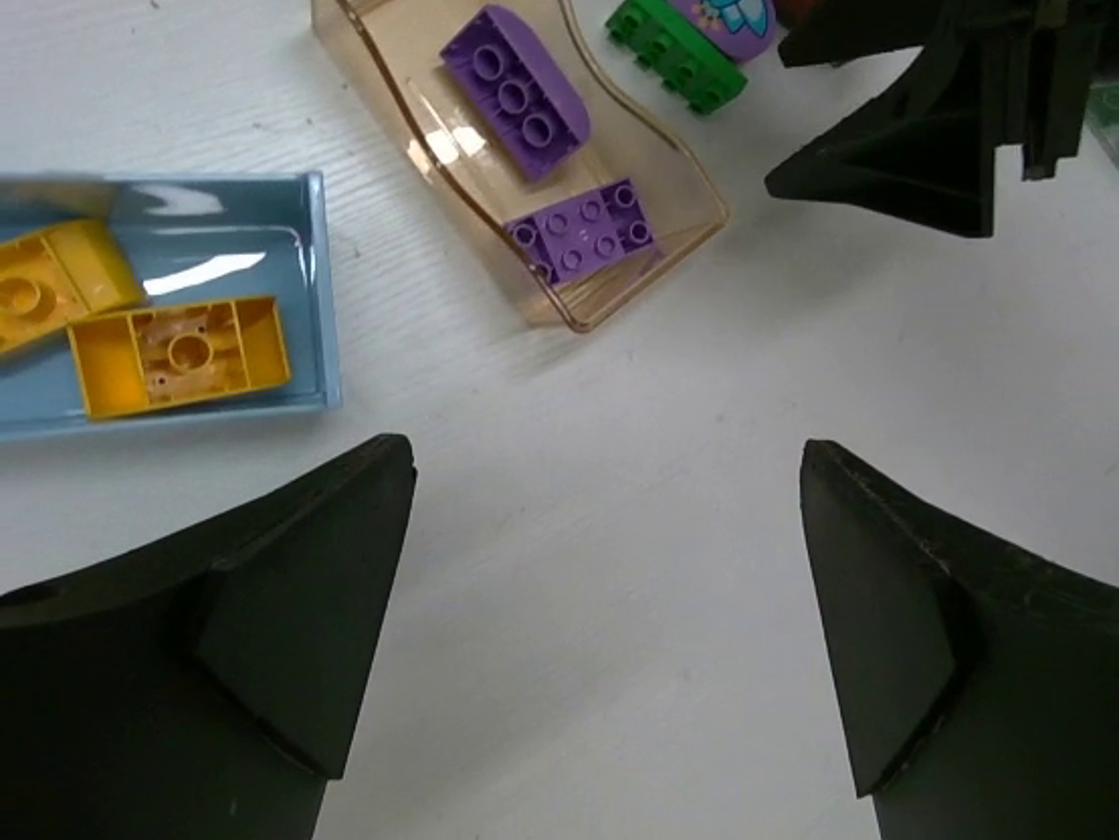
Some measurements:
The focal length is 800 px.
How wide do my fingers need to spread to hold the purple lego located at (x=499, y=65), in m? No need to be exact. 0.04
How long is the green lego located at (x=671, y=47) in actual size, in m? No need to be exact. 0.06
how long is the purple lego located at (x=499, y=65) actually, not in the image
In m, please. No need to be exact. 0.06
